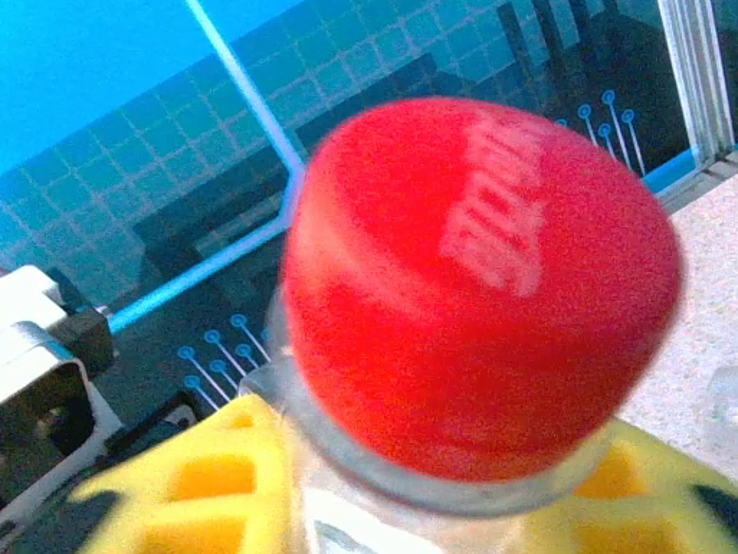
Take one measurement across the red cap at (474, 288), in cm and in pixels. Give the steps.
Actual span: about 3.9 cm
Endpoints: (417, 471), (530, 114)
Span in pixels = sqrt((530 - 417)^2 + (471 - 114)^2) = 374 px
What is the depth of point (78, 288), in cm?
60.9
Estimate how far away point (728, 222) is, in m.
0.63
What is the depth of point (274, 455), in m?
0.07
